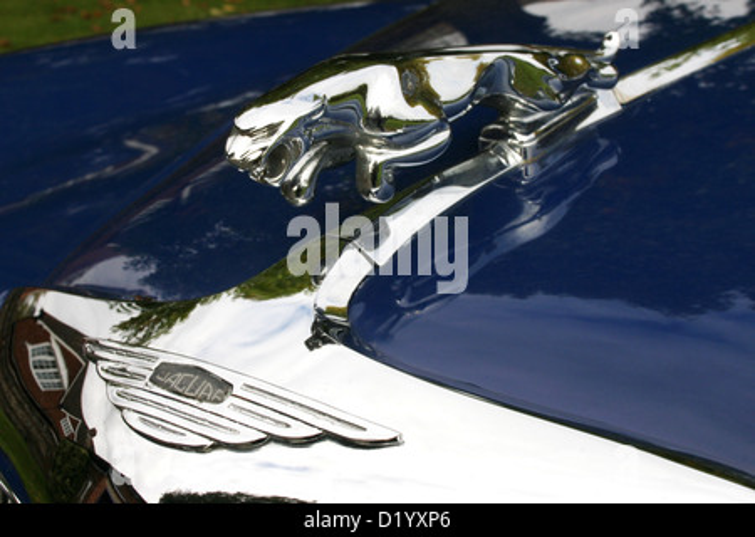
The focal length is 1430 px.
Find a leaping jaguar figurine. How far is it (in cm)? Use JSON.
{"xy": [398, 109], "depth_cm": 58.0}
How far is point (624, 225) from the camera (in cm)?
56.8
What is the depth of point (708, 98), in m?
0.637
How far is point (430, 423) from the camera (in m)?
0.518
